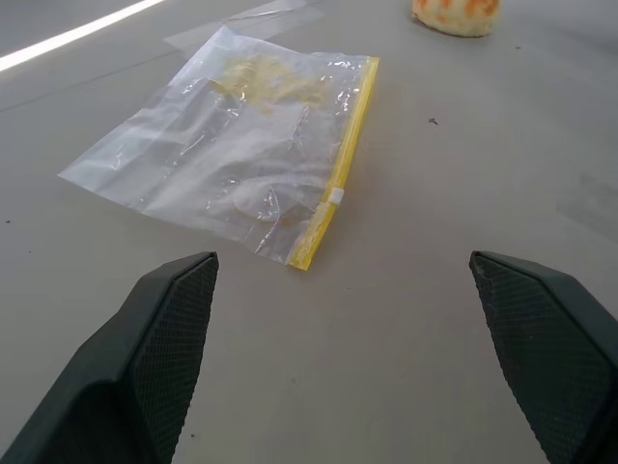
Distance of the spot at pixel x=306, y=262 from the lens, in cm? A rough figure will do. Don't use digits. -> Nineteen centimetres.
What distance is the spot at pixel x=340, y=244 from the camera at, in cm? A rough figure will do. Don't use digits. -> Twenty centimetres.
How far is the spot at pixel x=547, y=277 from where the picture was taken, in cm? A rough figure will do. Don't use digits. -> Seven centimetres.
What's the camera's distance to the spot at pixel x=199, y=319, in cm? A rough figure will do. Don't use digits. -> Nine centimetres.
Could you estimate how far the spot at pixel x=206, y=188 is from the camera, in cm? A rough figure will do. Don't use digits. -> Twenty-two centimetres.
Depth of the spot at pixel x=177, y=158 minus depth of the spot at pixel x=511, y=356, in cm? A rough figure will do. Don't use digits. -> Fifteen centimetres.
